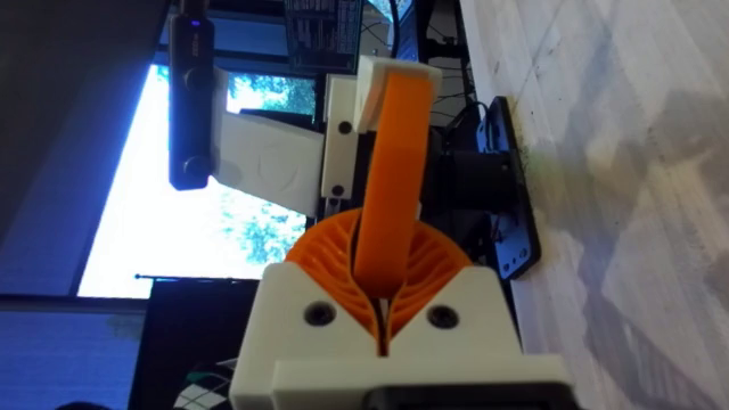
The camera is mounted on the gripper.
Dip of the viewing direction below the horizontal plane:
6 degrees
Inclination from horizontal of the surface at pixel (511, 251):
2 degrees
